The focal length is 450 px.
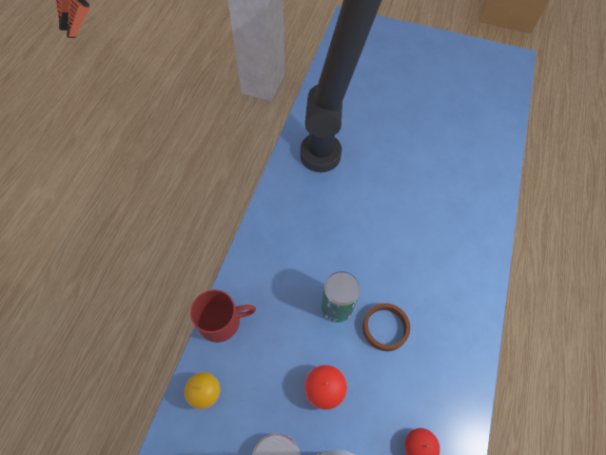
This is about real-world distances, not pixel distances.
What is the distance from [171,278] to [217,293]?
107.9 cm

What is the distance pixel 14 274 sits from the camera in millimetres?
1868

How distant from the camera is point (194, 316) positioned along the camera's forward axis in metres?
0.855

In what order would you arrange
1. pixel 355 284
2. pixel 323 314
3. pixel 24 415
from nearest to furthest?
pixel 355 284 < pixel 323 314 < pixel 24 415

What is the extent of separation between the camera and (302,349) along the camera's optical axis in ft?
2.887

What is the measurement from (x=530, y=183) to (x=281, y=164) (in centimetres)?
153.6

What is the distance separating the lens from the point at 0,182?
6.807ft

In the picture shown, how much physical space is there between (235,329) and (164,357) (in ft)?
3.223

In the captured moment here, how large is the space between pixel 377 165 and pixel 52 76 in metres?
2.105

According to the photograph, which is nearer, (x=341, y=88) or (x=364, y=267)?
(x=341, y=88)

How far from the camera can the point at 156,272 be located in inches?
74.08

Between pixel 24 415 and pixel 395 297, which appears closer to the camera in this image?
pixel 395 297

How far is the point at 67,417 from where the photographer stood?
5.316ft

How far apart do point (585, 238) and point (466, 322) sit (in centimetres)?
142.7

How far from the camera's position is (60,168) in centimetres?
211.4

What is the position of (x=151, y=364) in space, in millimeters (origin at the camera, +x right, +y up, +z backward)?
(-582, -525, -1711)

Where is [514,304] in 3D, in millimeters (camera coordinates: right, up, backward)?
(874, -317, -1842)

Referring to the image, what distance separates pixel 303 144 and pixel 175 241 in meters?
1.077

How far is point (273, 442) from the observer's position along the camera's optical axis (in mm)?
772

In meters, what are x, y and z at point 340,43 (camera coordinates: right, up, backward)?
(0.064, 0.316, -0.765)

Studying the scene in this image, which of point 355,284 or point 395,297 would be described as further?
point 395,297

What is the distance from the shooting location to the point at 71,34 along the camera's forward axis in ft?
2.668

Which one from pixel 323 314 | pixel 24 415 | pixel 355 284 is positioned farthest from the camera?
pixel 24 415
